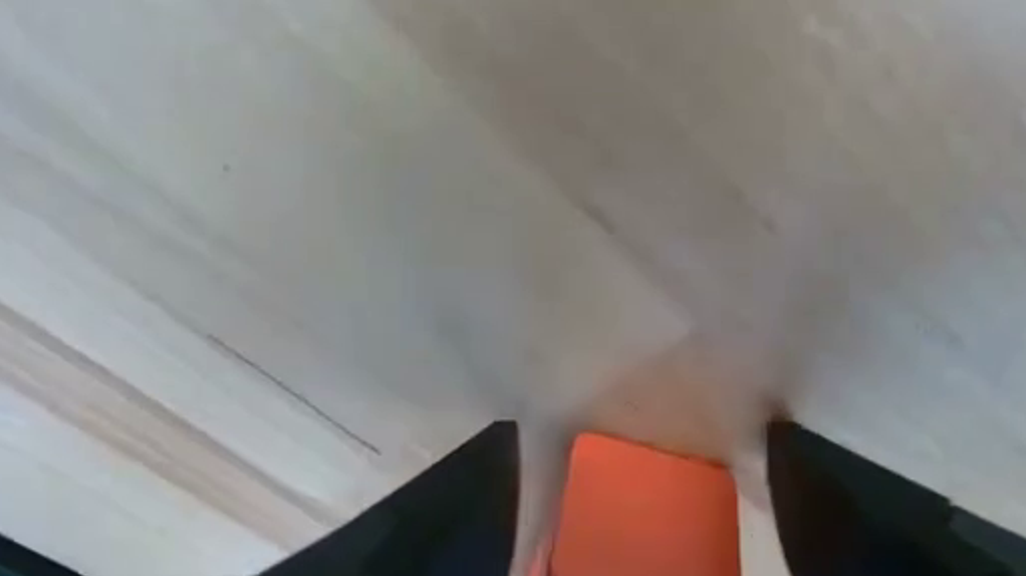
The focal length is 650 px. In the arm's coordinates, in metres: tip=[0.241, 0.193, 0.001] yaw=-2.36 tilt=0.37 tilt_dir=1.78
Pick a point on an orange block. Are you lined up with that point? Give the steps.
Orange block: at (633, 532)
Where the gripper would land: (653, 447)
Error right in the picture ≈ -0.001 m
Error up in the picture ≈ -0.001 m
Picture right, in the arm's axes = (cos(yaw), sin(yaw)) = (cos(-2.36), sin(-2.36)) = (-0.710, -0.704)
Picture up, in the arm's axes = (-sin(yaw), cos(yaw)) = (0.704, -0.710)
Move = error right × picture right + error up × picture up = -0.001 × (-0.710, -0.704) + (-0.001) × (0.704, -0.710) = (0.000, 0.001) m
Goal = tip + move = (0.241, 0.193) + (0.000, 0.001) = (0.241, 0.194) m
Distance to move = √(0.000² + 0.001²) = 0.001 m
Lined up (within 0.02 m)? 0.001 < 0.02, so yes
